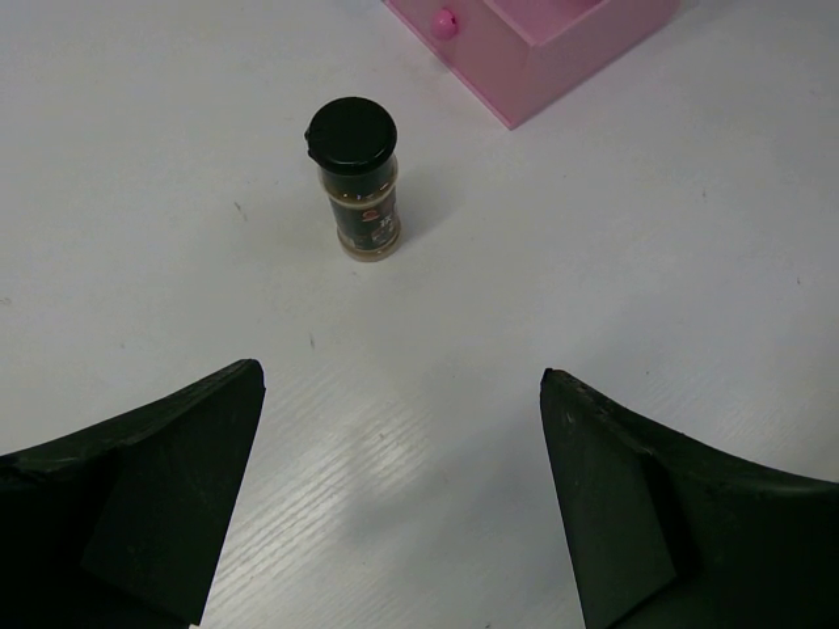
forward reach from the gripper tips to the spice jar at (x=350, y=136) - 127 millimeters
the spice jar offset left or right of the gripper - left 26 millimeters
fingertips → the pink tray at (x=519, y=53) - 234 millimeters
